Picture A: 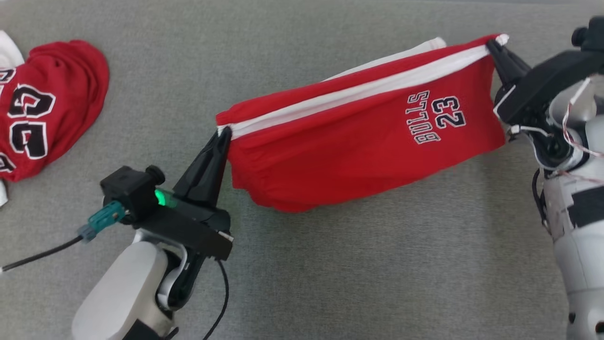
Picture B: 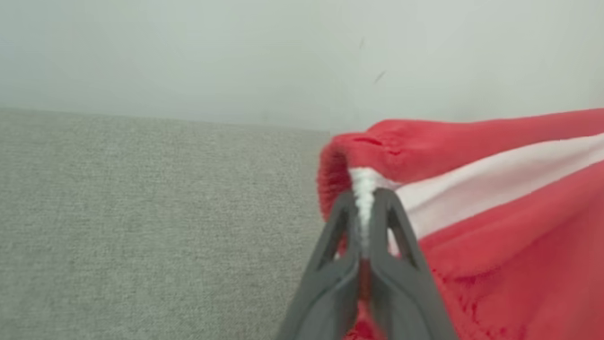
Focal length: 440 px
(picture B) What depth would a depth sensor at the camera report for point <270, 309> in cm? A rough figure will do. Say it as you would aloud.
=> Nineteen centimetres.
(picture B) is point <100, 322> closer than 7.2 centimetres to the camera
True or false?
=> False.
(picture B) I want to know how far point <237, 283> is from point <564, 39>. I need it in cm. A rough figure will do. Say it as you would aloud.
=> Fifty-six centimetres.
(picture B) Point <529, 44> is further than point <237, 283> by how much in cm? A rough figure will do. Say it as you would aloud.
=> Thirty-three centimetres.
